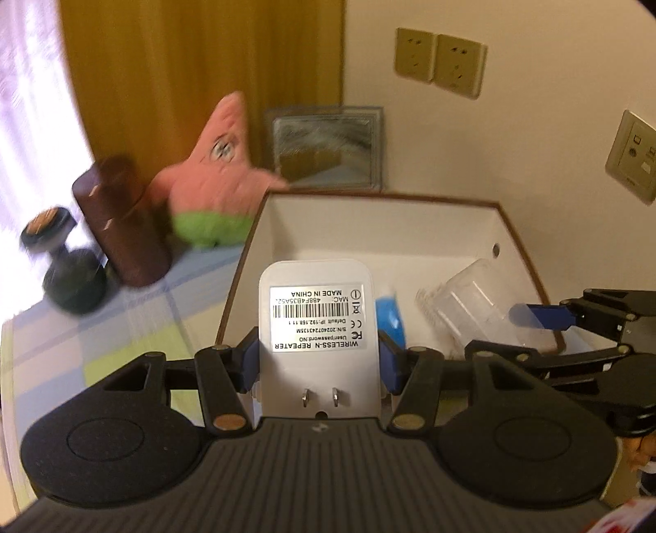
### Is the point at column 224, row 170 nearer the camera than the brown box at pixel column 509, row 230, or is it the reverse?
brown box at pixel column 509, row 230

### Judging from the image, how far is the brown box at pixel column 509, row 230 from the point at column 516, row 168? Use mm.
97

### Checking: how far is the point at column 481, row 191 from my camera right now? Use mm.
437

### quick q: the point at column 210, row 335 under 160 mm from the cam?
no

